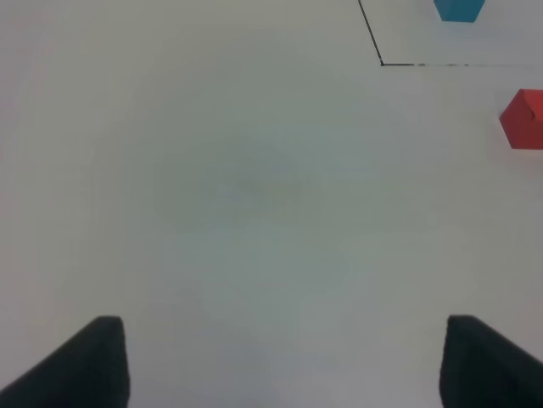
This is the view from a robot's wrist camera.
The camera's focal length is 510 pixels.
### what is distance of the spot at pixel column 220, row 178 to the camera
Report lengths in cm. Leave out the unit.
43.8

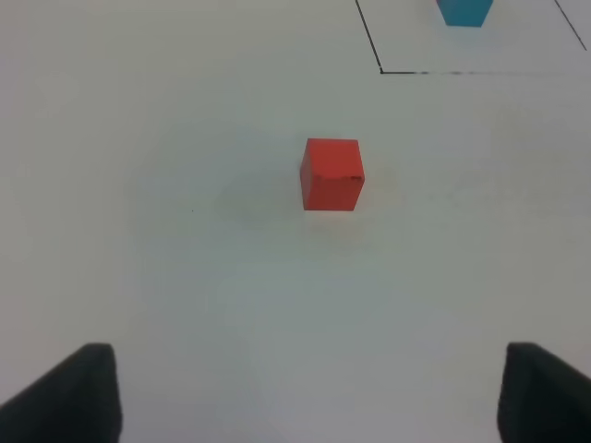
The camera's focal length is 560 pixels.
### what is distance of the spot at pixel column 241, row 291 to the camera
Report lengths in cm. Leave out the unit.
39.1

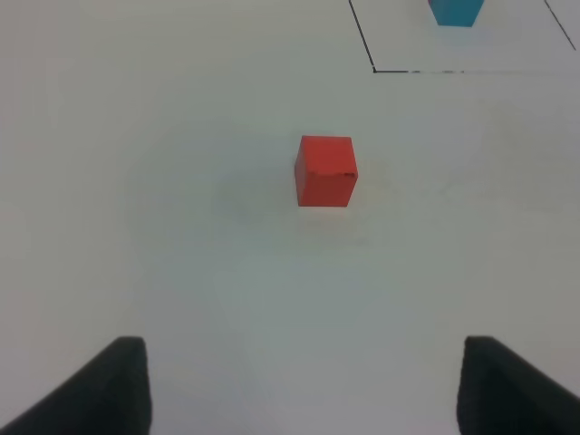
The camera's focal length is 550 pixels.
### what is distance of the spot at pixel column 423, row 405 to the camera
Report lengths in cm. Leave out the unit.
35.7

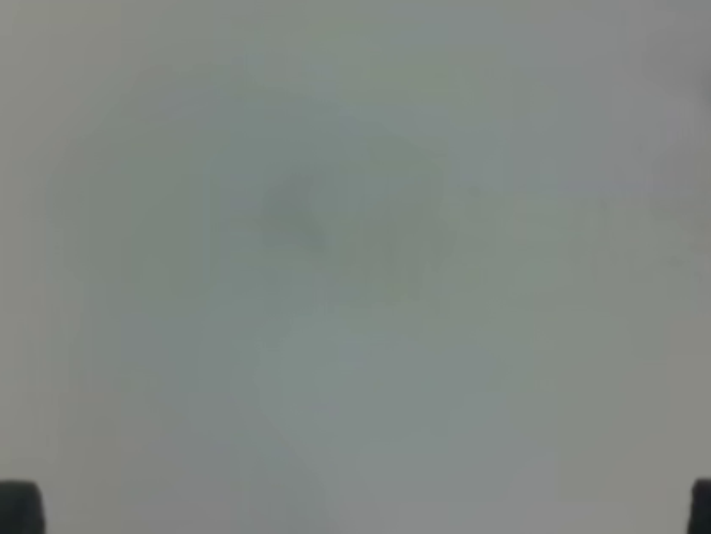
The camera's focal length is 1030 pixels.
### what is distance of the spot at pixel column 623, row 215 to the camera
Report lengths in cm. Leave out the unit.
45.5

